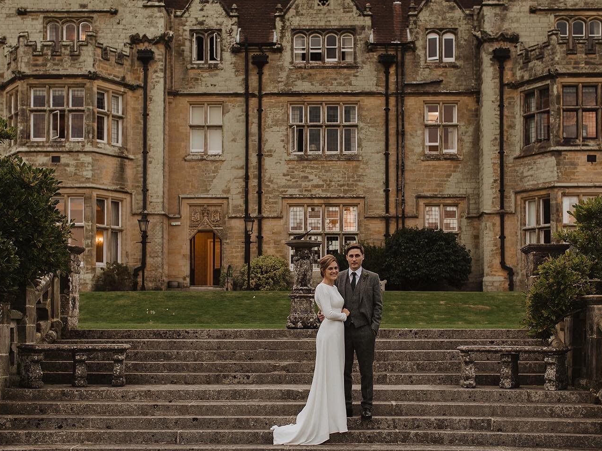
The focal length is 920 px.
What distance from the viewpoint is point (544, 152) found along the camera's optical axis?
2705 centimetres

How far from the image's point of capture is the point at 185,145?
29.3 meters

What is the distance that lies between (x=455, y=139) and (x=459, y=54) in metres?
2.70

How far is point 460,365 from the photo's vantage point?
12.9 m

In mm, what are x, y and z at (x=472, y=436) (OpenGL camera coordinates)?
(2003, -2459, -10754)

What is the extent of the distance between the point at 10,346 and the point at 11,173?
240 cm

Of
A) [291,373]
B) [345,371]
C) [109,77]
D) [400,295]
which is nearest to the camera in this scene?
[345,371]

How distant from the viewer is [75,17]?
96.6 feet

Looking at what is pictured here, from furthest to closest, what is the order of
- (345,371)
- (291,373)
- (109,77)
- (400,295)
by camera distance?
(109,77)
(400,295)
(291,373)
(345,371)

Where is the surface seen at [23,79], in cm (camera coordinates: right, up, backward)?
(-811, 428, -2697)

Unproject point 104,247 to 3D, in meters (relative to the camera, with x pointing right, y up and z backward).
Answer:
(-5.85, -0.64, -27.49)

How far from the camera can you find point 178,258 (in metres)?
28.9

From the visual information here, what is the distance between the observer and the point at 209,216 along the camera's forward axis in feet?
95.6

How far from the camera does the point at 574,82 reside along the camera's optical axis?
26.9 metres

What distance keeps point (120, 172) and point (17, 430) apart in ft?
57.2

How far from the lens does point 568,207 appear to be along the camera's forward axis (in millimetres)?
26861

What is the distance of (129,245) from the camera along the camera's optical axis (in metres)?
28.1

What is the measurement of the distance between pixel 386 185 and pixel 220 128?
555 centimetres

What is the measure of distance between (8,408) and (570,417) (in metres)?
7.04

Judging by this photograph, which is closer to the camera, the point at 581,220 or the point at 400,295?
the point at 581,220

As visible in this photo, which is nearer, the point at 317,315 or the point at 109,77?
the point at 317,315

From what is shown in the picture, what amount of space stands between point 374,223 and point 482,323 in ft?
33.2

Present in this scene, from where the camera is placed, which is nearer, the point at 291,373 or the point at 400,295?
the point at 291,373
